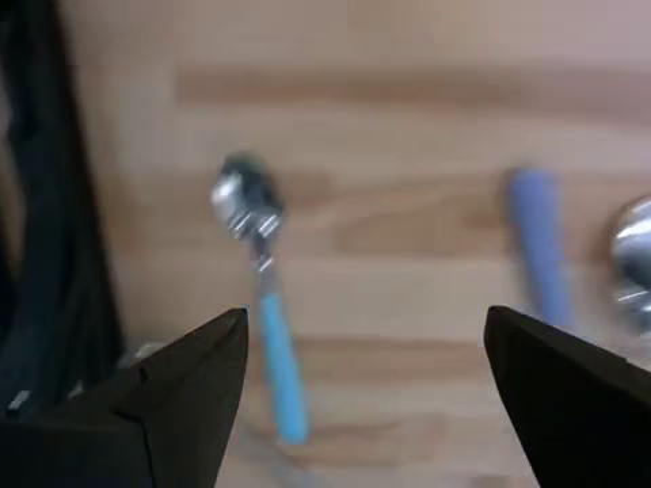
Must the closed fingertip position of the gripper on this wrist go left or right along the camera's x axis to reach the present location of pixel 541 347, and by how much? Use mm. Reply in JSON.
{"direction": "right", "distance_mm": 30}

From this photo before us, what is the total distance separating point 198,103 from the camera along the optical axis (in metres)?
0.19

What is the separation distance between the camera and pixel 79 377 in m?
0.20

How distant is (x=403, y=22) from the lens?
17.5 centimetres

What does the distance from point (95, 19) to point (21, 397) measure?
16.0 cm

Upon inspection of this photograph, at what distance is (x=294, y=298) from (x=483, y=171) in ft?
0.35

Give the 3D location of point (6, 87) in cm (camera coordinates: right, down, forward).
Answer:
(-13.1, -6.4, 18.0)

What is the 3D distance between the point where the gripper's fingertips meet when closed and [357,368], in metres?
0.13

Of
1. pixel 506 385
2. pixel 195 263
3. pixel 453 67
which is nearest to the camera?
pixel 506 385

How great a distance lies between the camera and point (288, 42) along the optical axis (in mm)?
181

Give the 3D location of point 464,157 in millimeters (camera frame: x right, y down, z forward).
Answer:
(60, -37, 190)

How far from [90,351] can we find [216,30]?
159mm

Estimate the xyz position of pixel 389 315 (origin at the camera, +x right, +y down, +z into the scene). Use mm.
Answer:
(32, 36, 220)

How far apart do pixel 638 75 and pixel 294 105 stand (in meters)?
0.14

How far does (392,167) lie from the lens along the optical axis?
19.5cm

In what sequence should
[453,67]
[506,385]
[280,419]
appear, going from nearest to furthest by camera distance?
1. [506,385]
2. [453,67]
3. [280,419]

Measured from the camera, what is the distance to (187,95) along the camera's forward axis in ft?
0.63

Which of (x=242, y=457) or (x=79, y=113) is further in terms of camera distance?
(x=242, y=457)

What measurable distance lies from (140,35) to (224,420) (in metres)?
0.17

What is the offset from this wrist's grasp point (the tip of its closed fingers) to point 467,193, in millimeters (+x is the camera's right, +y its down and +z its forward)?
(52, -43, 86)

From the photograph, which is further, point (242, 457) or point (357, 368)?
point (242, 457)

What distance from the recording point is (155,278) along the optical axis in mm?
226

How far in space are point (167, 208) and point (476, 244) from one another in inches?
5.81

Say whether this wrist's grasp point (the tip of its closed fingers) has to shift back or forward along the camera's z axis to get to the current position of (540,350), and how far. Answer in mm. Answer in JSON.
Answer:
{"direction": "back", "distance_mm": 27}

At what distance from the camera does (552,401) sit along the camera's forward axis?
7.9 cm

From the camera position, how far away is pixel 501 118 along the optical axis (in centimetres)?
18.3

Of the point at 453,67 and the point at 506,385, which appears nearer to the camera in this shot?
the point at 506,385
